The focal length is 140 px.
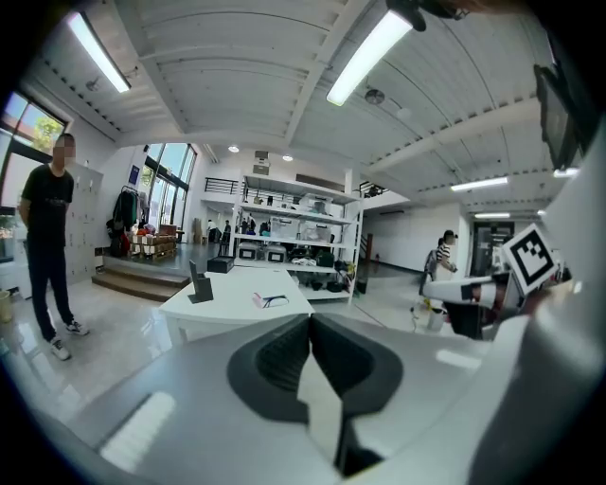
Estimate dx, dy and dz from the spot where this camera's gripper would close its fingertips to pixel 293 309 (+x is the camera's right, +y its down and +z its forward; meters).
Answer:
(-0.068, 0.228, 0.446)

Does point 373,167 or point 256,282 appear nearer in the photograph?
point 256,282

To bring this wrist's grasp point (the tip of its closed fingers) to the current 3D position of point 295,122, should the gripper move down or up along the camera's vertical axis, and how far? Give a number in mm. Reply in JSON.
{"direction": "up", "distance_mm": 1761}

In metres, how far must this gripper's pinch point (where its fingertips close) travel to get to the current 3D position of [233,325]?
0.463

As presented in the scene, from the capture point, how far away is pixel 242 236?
5.766 feet

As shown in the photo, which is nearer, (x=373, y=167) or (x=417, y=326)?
(x=417, y=326)

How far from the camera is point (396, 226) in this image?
5.366m

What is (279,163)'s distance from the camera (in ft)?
22.714

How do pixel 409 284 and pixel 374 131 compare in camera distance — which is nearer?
pixel 374 131

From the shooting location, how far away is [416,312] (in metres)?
1.953

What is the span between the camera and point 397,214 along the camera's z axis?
5.343 meters

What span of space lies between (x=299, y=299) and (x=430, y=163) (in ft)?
11.459

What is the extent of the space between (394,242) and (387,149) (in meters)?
4.279

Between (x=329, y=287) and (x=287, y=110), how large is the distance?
286.8cm

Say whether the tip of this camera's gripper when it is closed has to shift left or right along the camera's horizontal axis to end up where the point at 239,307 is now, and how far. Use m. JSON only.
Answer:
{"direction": "left", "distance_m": 0.277}

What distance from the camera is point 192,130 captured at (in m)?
1.714

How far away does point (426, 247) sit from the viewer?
4152mm

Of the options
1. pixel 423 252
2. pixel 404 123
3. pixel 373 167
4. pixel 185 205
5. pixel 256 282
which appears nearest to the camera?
pixel 256 282

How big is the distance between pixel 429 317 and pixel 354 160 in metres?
3.195

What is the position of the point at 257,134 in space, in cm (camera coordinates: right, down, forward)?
(-88.9, -190.0, 208.7)

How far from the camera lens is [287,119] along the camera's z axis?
179.6 cm

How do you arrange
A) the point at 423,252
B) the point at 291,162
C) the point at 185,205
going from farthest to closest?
the point at 291,162 > the point at 185,205 > the point at 423,252

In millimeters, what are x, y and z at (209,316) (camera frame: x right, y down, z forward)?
(-328, 253, 391)

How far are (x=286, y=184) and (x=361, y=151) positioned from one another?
1.698 meters

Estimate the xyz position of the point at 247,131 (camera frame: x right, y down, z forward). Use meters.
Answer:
(-1.054, -1.947, 2.032)

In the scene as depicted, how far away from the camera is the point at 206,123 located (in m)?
1.728

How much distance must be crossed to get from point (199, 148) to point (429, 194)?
924.1 centimetres
